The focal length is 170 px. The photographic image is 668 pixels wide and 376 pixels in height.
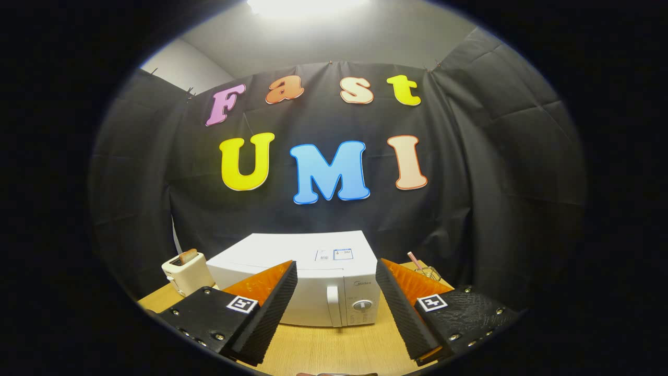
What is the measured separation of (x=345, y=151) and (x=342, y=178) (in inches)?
5.74

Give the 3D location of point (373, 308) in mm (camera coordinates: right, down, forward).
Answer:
(75, 281, 284)

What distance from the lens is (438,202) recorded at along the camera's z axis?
0.724m

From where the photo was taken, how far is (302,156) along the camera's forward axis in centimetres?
72.9

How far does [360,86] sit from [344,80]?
10.4 centimetres

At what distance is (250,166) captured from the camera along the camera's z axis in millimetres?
716

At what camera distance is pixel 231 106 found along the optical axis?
723 mm

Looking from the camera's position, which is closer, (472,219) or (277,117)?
(472,219)

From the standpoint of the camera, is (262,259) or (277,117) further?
(277,117)

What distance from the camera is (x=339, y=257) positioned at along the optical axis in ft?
1.176

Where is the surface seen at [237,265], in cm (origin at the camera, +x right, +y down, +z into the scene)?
(-22.5, 18.0, 30.0)

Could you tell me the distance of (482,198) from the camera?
22.68 inches

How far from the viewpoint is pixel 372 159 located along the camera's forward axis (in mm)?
744

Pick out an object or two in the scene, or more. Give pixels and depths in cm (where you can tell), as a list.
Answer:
- microwave (308, 277): 28.8 cm
- toaster (188, 271)

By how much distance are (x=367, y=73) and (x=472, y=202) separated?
40.25 inches

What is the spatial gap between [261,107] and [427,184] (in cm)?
96.4

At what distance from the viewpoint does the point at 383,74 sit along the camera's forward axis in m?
0.781

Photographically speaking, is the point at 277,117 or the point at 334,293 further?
the point at 277,117
